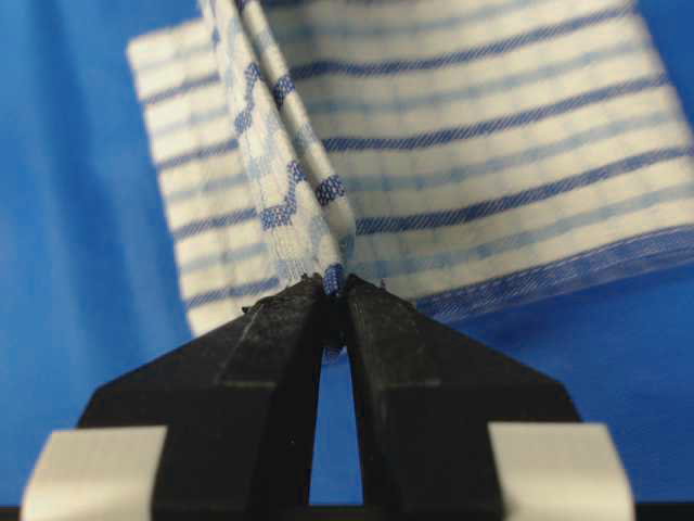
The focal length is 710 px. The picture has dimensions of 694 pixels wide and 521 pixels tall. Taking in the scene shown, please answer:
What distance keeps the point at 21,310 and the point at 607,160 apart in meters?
0.218

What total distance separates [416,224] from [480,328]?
4.1 centimetres

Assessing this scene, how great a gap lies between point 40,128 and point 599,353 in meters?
0.223

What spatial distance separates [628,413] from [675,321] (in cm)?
3.3

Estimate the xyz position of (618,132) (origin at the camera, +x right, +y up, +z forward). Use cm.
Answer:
(9.3, 4.6, 23.6)

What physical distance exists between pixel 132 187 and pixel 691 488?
0.216 metres

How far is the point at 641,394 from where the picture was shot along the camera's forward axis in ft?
0.739

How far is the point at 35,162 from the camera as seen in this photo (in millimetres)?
274

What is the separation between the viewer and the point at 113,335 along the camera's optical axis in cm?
25.6

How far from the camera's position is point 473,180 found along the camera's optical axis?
0.796 feet

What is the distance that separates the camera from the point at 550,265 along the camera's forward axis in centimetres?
23.4

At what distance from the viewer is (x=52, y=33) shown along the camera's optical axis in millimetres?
284

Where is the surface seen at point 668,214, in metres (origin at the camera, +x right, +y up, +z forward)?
(0.106, 0.018, 0.229)

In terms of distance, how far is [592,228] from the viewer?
0.763 feet

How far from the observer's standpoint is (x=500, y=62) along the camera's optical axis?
0.813ft

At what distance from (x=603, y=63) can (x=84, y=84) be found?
7.61 inches

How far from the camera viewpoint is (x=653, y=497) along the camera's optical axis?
0.220 m

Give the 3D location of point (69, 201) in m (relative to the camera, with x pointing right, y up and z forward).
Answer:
(-0.104, 0.026, 0.268)
